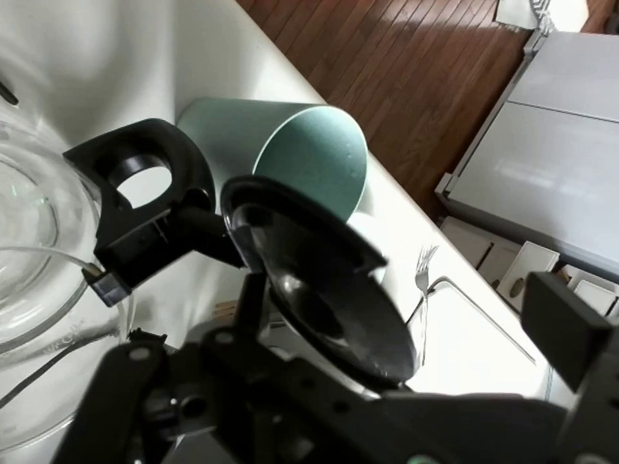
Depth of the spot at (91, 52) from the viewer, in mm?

296 mm.

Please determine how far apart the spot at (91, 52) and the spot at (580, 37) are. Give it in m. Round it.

2.43 m.

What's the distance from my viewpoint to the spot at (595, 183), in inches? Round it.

71 in.

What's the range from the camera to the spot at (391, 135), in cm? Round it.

184 cm.

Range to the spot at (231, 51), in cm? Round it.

35 cm.

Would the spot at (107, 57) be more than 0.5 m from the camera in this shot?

No.

